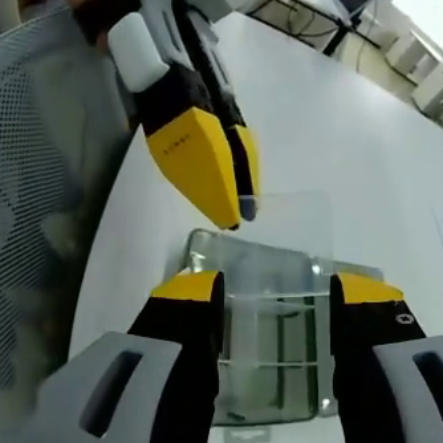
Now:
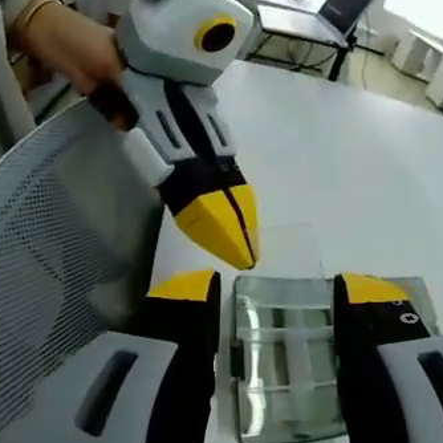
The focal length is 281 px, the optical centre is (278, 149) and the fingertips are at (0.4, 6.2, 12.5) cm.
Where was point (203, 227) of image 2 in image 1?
[188, 155]
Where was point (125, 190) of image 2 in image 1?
[94, 117]
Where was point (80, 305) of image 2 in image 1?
[30, 234]
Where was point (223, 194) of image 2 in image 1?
[220, 126]
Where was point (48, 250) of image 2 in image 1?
[2, 163]
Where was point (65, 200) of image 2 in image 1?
[30, 112]
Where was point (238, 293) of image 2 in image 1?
[192, 249]
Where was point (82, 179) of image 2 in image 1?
[53, 94]
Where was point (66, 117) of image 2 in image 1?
[51, 22]
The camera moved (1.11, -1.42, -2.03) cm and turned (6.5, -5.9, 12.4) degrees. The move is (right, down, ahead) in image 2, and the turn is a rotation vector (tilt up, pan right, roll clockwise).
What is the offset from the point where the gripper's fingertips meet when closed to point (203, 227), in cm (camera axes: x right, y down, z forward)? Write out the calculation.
In image 1: (188, 155)
Lens distortion: too large to triangulate
Depth ~ 13.9 cm
Right of the camera ~ -3.9 cm
Down from the camera ~ 4.1 cm
From the fingertips = (right, down, depth) - fingertips = (-3.9, 4.1, 13.9) - (0.4, 6.2, 12.5) = (-4.3, -2.1, 1.4) cm
Between the fingers? no
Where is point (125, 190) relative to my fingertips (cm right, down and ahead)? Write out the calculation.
In image 1: (94, 117)
Lens distortion: too large to triangulate
Depth ~ 26.4 cm
Right of the camera ~ -16.2 cm
Down from the camera ~ 4.4 cm
From the fingertips = (right, down, depth) - fingertips = (-16.2, 4.4, 26.4) - (0.4, 6.2, 12.5) = (-16.6, -1.8, 13.9) cm
Between the fingers? no
